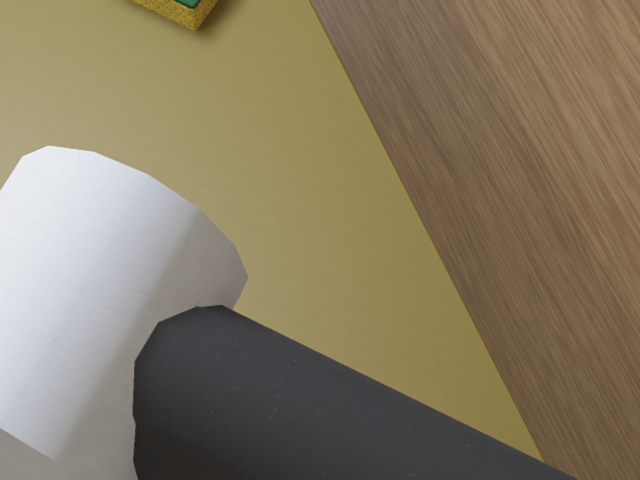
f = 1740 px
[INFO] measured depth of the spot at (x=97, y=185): 0.63 meters
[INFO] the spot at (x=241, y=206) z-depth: 1.39 meters
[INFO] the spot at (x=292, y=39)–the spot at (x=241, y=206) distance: 0.17 meters
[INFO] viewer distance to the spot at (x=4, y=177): 1.40 meters
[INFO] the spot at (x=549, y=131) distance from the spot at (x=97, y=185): 0.98 meters
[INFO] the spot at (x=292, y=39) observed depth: 1.47 meters
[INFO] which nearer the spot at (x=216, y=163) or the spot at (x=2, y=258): the spot at (x=2, y=258)
